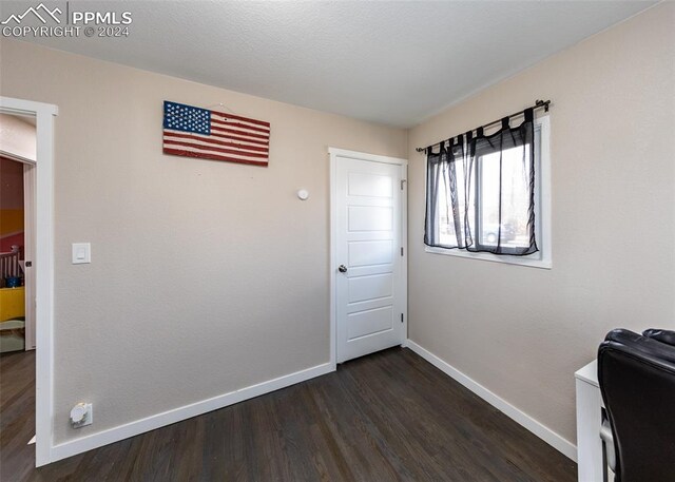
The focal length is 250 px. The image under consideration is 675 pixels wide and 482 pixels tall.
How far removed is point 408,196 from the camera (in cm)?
287

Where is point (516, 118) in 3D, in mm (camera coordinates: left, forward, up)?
(-1275, 1782, 873)

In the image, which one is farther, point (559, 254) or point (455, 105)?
point (455, 105)

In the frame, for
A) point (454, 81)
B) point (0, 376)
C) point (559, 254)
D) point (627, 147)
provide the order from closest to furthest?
point (627, 147), point (559, 254), point (454, 81), point (0, 376)

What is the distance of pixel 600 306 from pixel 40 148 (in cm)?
336

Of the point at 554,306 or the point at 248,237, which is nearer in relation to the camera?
the point at 554,306

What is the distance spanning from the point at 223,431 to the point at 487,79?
319cm

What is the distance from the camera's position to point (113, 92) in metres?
1.64

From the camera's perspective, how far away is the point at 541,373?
1.68 meters

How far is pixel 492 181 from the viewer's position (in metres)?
1.98

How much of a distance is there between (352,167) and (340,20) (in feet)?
4.23

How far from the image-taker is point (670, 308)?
3.93 feet

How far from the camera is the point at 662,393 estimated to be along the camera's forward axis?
65 cm

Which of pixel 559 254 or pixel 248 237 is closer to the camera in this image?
pixel 559 254

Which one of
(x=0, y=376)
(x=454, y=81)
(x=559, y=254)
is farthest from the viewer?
(x=0, y=376)

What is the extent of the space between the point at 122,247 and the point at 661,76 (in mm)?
3155

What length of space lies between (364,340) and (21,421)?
8.80 feet

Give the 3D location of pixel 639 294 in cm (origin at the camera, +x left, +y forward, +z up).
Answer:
(-155, 128, -28)

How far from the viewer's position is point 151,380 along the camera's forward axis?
1.76m

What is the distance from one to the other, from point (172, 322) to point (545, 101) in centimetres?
296

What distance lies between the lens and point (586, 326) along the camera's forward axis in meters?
1.46

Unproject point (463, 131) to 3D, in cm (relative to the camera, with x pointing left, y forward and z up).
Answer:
(-111, 220, 97)

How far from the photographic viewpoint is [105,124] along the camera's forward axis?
1623 mm
